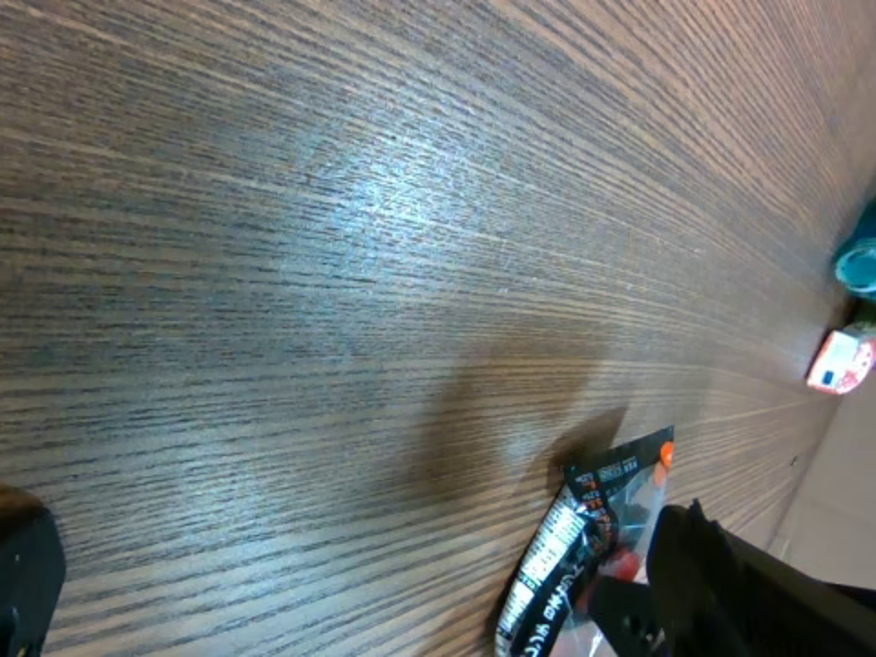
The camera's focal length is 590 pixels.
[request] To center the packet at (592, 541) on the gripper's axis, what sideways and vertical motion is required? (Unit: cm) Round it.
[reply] 9 to the right, 9 down
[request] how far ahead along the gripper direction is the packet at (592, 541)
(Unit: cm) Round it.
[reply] 9
